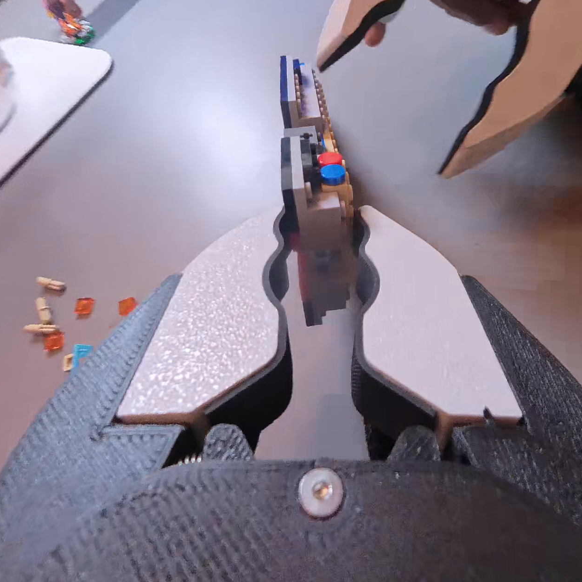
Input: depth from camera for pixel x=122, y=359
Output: It's roughly 0.078 metres from the lens.
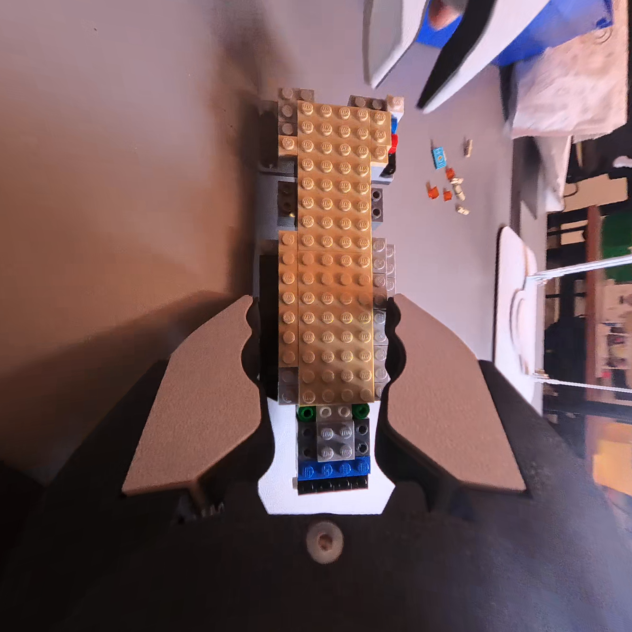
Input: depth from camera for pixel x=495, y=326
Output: It's roughly 0.367 metres from the lens.
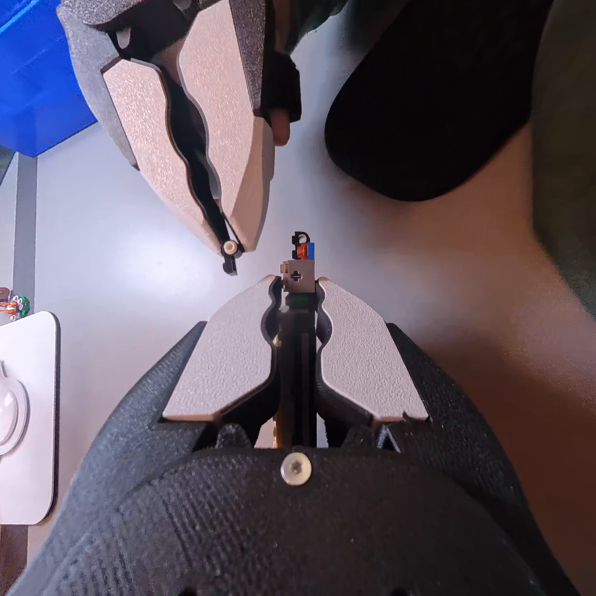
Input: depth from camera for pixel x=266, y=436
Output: It's roughly 0.199 metres from the lens.
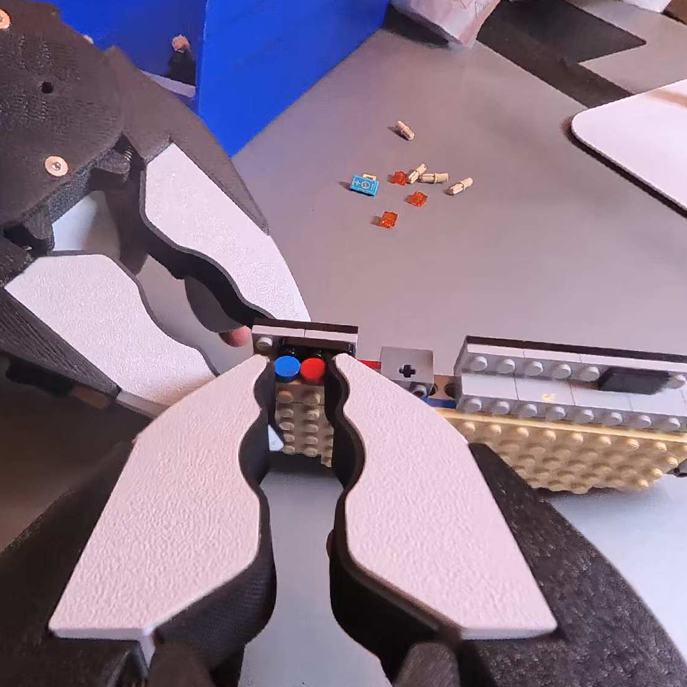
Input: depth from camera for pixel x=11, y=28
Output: It's roughly 0.137 metres from the lens.
